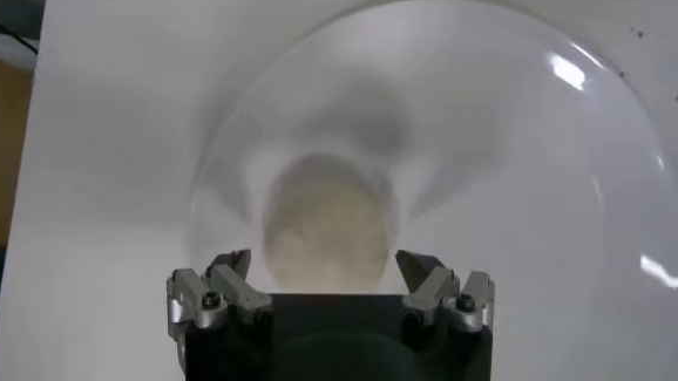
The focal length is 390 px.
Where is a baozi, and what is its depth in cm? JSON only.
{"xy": [326, 225], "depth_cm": 25.8}
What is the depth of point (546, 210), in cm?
26.3
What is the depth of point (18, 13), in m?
0.756
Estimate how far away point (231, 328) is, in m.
0.144
